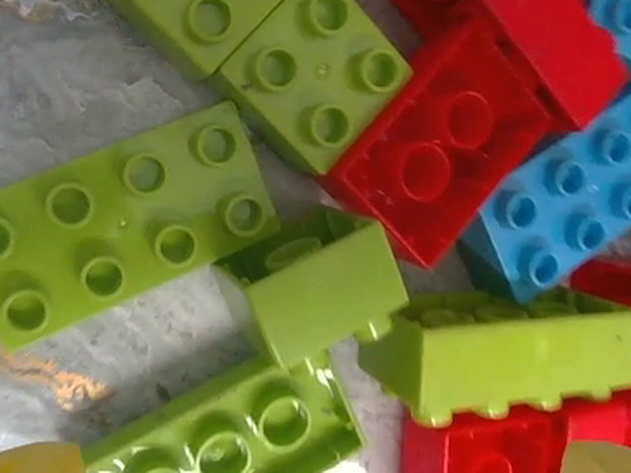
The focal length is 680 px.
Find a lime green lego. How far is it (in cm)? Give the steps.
Pixel: (73, 239)
Edge pixels: (84, 157), (138, 293)
Apparent span = sqrt((138 - 84)^2 + (293 - 157)^2) = 146 px
Actual span ≈ 3.0 cm
Depth = focal length * actual span / apparent span = 680 * 3.0 / 146 = 14.0 cm
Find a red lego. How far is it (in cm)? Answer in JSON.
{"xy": [463, 123], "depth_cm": 15.7}
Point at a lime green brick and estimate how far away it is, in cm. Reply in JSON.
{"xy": [189, 470], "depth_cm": 15.5}
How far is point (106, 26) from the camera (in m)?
0.144
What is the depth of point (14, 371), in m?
0.147
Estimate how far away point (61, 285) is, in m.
0.138
